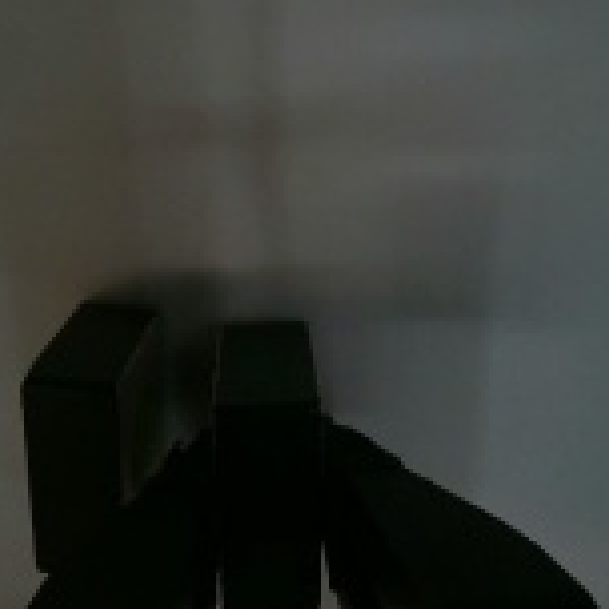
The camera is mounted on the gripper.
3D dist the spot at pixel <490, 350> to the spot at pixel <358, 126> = 5.1cm.
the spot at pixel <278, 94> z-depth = 14.1cm.
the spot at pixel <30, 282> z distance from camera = 14.9cm.
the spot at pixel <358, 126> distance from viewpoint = 14.2cm.
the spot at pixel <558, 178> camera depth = 14.5cm.
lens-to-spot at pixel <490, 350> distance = 15.5cm.
